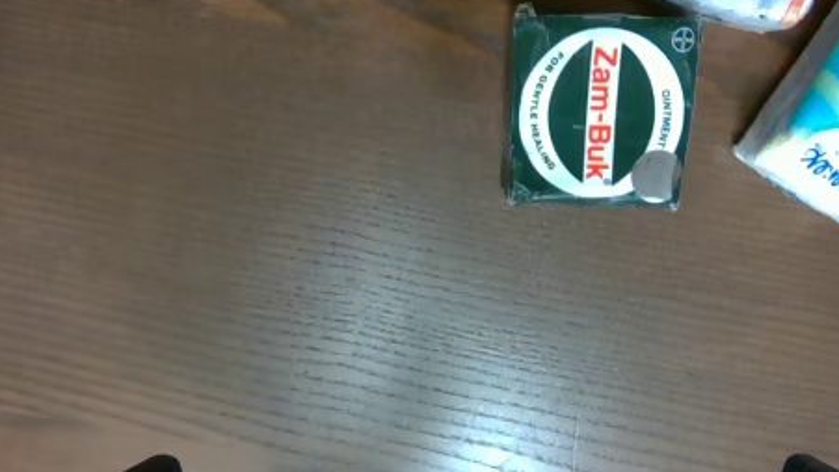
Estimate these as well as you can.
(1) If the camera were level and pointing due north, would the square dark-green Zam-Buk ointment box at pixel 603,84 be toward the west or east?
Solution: east
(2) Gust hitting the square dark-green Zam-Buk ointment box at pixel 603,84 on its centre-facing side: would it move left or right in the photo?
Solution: right
